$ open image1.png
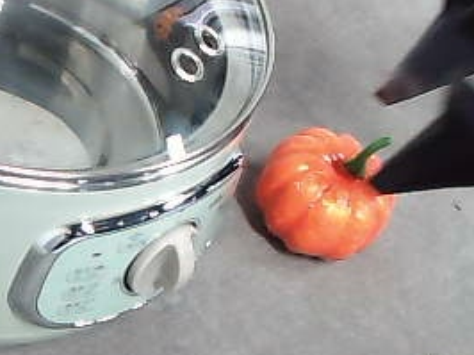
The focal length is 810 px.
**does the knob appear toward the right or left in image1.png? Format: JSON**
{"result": "left"}

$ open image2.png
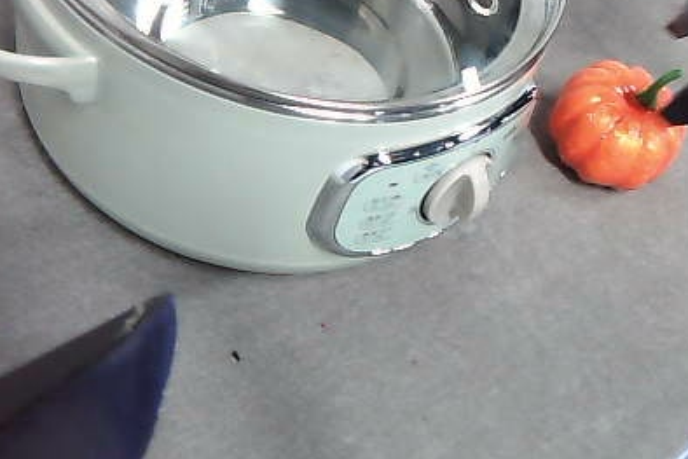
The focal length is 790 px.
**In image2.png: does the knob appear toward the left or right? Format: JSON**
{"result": "right"}

